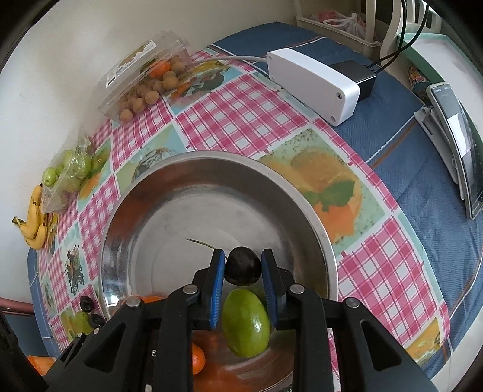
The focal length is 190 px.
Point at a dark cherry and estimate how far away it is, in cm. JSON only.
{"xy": [244, 265], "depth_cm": 11.7}
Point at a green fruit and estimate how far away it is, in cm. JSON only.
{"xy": [245, 323], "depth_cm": 10.8}
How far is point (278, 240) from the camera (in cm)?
14.4
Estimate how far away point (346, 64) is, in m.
0.140
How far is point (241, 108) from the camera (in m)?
0.195
